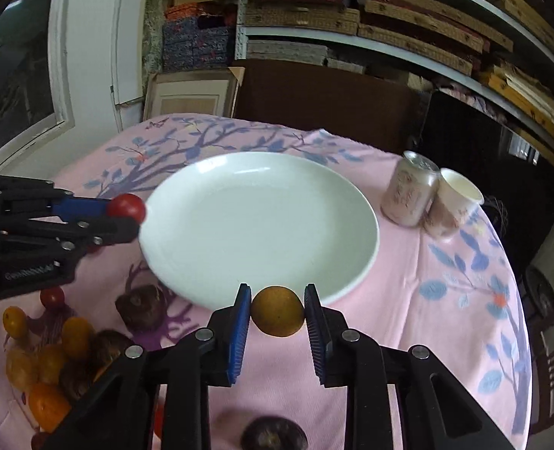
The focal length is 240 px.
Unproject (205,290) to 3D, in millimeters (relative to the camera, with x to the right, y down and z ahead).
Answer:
(-62, 56, 191)

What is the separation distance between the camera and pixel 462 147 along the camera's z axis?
2.281 ft

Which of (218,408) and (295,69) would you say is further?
(295,69)

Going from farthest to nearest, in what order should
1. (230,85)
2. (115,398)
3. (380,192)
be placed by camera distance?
1. (230,85)
2. (380,192)
3. (115,398)

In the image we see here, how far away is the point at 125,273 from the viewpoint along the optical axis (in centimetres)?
19.9

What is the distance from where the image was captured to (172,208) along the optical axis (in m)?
0.260

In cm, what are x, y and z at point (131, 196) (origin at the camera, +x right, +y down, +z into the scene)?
(-10.4, -2.1, 14.5)

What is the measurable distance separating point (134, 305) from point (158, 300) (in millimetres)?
22

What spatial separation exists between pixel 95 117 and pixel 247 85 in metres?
0.877

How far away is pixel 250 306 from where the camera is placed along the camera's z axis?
0.113 meters

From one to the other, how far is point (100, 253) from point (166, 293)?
108mm

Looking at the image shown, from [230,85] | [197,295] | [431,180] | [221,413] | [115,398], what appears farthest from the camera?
[230,85]

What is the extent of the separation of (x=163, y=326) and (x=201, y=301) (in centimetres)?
5.4

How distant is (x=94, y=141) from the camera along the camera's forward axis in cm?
98.9

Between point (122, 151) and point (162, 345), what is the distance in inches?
16.56

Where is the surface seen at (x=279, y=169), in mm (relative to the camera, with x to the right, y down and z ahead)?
(3, -79, 331)

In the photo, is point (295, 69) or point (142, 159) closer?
point (142, 159)

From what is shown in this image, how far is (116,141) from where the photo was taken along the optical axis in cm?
43.3

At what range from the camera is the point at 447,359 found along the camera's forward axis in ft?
0.479

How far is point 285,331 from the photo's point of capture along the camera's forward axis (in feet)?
0.353

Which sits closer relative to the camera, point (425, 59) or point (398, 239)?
point (398, 239)

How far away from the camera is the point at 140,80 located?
1.079 meters

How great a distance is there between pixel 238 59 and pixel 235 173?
1.000 metres
